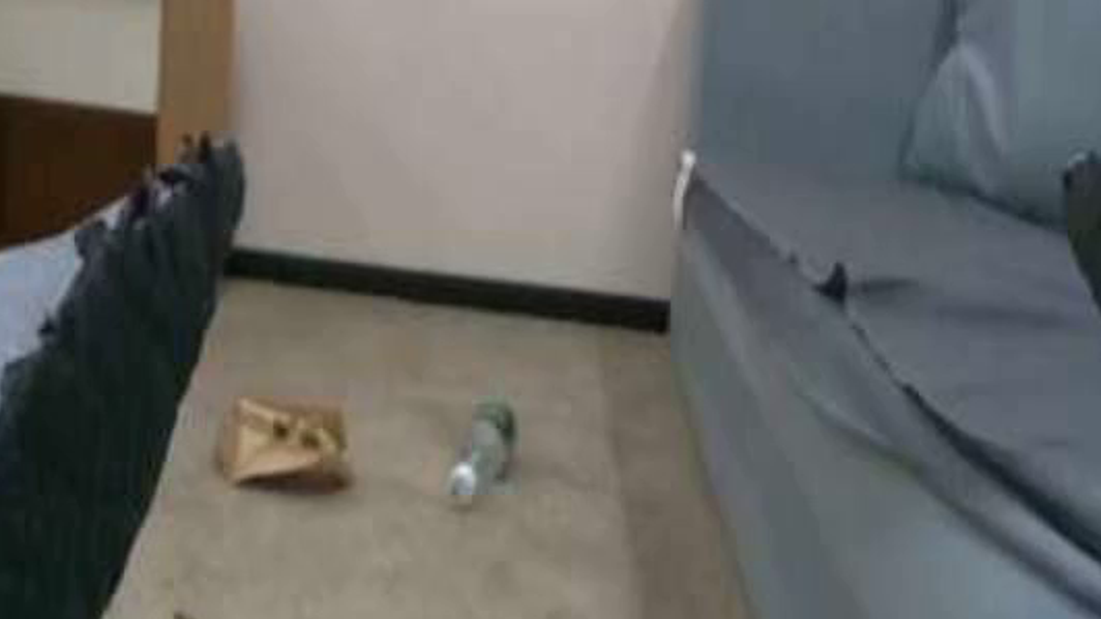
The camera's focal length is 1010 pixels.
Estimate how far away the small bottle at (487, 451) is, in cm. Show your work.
Real span ≈ 13.4 cm
Opposite edges: (466, 507), (506, 404)
Apparent span = √((506 − 466)² + (507 − 404)²) = 110 px
Depth = focal length × real span ÷ apparent span = 1010 × 13.4 ÷ 110 = 123.0 cm
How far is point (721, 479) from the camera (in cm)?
117.9
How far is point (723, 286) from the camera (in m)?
1.196
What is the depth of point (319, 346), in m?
1.623
